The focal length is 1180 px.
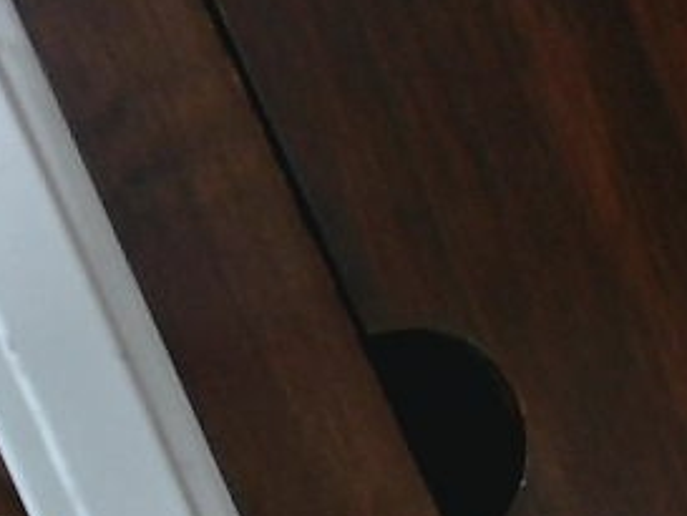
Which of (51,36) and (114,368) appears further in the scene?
(51,36)

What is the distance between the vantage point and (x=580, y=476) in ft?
0.661

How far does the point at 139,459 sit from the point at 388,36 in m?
0.084

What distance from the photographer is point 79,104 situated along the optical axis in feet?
0.609

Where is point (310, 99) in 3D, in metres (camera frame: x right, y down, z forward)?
(-0.006, -0.025, 0.195)

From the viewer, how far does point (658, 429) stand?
0.673 feet

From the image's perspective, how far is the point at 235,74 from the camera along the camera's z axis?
192 millimetres

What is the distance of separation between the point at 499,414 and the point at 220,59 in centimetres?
7.4

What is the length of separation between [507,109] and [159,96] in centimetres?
5.7

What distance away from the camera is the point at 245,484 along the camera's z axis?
187 mm

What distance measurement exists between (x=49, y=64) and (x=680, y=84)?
0.345 ft

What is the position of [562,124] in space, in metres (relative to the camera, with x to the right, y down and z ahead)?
(0.036, -0.022, 0.205)

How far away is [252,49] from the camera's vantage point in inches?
7.60

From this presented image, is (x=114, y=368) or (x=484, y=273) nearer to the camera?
(x=114, y=368)

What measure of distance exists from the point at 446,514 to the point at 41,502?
0.231ft

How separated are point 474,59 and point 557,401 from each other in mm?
58

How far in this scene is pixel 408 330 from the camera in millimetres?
196

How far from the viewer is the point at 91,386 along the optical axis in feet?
0.501

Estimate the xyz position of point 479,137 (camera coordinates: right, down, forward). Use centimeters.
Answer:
(2.2, -2.0, 20.1)

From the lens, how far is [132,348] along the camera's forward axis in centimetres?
15.8

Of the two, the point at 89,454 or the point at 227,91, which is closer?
the point at 89,454
